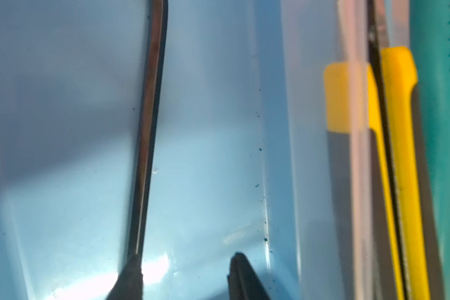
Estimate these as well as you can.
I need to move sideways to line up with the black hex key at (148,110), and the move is 1.6 cm left.
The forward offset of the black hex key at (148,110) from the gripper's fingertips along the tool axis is 6.6 cm.
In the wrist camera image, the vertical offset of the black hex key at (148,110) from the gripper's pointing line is 2.6 cm up.
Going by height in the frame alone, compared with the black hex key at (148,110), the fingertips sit lower.
